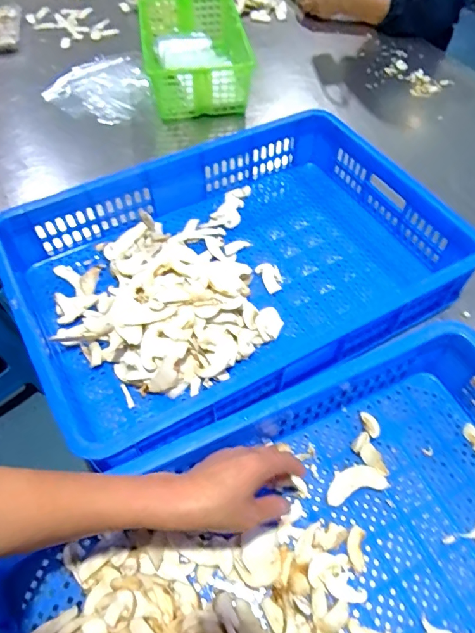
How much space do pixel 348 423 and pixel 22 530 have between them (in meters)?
0.379

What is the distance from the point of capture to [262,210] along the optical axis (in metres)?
0.790

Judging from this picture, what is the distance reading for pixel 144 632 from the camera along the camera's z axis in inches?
15.46

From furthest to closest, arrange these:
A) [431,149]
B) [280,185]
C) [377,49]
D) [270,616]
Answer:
[377,49] > [431,149] > [280,185] > [270,616]

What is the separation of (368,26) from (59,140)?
0.892 meters

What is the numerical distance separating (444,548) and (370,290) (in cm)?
36.7

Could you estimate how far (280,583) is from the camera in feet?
1.411

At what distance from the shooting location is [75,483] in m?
0.338

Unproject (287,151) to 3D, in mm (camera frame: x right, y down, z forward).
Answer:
(92, -299, 821)

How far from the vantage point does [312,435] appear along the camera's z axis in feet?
1.758

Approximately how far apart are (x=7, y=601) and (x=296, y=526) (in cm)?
30.8

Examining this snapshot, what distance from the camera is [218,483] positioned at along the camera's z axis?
14.12 inches

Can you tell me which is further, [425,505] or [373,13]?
[373,13]

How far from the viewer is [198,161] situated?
0.740m

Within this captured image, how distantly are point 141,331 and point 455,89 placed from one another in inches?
37.17

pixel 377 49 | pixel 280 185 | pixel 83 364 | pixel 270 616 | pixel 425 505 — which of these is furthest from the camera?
pixel 377 49

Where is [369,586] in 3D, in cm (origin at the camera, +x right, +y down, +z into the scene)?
(13.9, 28.5, 43.9)

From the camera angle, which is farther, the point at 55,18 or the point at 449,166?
the point at 55,18

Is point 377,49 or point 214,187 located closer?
point 214,187

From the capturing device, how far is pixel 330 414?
543mm

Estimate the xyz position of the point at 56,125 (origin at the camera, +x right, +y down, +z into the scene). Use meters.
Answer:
(-0.379, -0.397, 0.954)

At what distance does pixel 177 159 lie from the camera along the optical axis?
718mm

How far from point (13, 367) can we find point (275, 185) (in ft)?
2.911
